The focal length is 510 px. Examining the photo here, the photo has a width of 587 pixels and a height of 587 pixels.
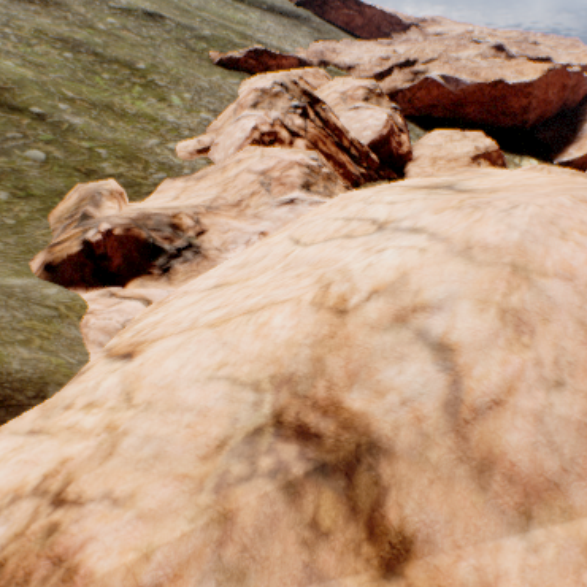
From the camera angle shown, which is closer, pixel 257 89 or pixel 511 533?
pixel 511 533

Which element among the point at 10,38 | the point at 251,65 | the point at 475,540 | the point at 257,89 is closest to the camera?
the point at 475,540

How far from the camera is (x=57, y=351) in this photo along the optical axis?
713 inches

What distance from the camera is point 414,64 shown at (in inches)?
3175

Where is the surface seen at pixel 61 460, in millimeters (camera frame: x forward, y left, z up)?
(3998, 1863, -1349)

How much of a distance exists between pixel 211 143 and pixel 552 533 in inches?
1753

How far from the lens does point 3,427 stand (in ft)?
15.1

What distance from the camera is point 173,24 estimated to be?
2843 inches

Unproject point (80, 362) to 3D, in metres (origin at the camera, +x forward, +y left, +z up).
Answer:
(18.29, 7.73, -2.54)

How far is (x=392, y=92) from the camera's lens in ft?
234

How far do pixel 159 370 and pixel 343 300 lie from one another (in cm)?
179

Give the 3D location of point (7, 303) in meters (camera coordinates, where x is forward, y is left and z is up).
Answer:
(18.96, 10.69, -0.43)

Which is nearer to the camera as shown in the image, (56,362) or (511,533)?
(511,533)

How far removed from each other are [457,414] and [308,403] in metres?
1.06

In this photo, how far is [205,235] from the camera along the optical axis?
28027mm

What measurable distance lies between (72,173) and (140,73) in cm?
2543

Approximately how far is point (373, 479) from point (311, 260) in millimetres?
3072

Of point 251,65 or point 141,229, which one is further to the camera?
point 251,65

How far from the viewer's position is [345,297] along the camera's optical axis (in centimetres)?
450

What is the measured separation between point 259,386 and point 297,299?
0.99 m

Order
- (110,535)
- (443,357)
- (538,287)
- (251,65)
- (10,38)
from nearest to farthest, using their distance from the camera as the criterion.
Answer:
(110,535)
(443,357)
(538,287)
(10,38)
(251,65)

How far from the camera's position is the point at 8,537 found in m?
3.46

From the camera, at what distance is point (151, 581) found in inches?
117
